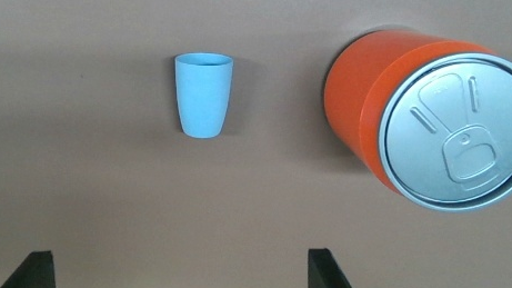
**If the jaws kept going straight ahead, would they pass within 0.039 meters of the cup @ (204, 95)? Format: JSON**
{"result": true}

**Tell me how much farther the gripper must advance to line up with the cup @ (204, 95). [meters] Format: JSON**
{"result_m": 0.403}

